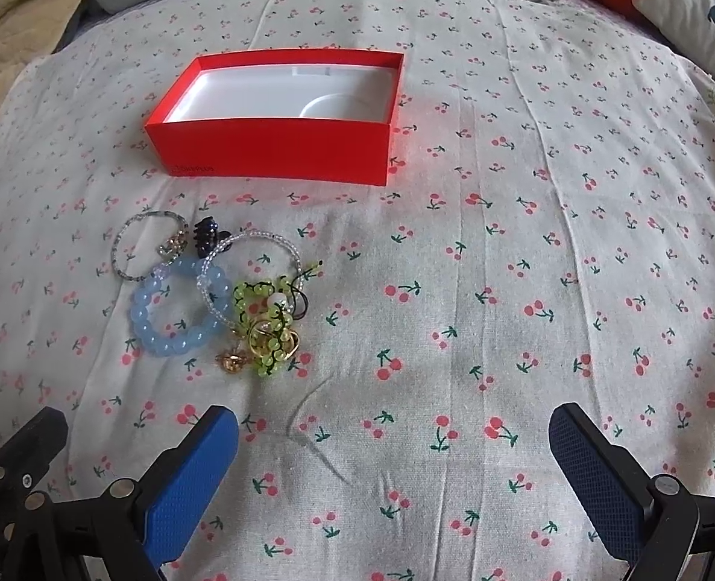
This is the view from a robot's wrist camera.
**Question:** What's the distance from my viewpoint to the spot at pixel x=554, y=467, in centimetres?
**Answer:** 14.7 centimetres

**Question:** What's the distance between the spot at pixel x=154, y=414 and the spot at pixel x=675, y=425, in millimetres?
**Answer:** 301 millimetres

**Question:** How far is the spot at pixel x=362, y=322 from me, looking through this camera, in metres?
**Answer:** 0.198 metres

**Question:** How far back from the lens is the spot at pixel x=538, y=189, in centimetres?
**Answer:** 24.2 centimetres

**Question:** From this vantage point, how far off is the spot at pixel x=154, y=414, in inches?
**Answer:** 6.8 inches

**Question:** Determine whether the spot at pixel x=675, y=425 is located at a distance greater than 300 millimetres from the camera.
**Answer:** no

